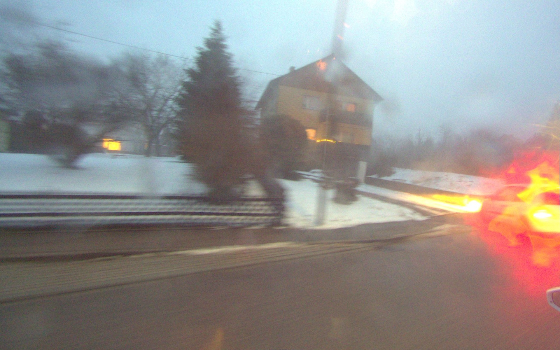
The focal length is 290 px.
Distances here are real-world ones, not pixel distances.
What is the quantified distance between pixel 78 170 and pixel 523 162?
28.8 meters

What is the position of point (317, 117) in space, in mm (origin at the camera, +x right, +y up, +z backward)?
(3303, 5285, -26741)

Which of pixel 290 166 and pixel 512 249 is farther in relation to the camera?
pixel 290 166

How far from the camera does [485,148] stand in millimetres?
19951

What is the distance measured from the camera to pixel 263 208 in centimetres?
765

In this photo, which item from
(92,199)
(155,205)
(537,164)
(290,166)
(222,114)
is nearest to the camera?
(92,199)

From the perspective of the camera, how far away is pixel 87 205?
6169 mm

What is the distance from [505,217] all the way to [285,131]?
9.04 metres

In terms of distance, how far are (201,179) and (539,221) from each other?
345 inches

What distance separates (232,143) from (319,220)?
3.08 metres

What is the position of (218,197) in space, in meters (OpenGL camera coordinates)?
(-1.52, -0.47, -6.88)

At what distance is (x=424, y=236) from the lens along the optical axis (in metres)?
7.41

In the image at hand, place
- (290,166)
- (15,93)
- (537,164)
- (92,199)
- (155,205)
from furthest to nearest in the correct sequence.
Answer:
(537,164) → (290,166) → (15,93) → (155,205) → (92,199)

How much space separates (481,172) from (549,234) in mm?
14782

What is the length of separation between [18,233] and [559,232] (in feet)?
38.4

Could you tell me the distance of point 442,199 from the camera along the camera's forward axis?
15.3 meters

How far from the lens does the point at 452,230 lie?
8095 millimetres

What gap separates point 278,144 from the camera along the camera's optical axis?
13.9 meters

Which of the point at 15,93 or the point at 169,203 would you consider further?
the point at 15,93

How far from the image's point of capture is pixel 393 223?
8.68 m

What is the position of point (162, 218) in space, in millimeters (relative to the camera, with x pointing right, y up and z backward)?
(-2714, -909, -6522)

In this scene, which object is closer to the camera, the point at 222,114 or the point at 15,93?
the point at 222,114

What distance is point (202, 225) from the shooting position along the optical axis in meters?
6.72
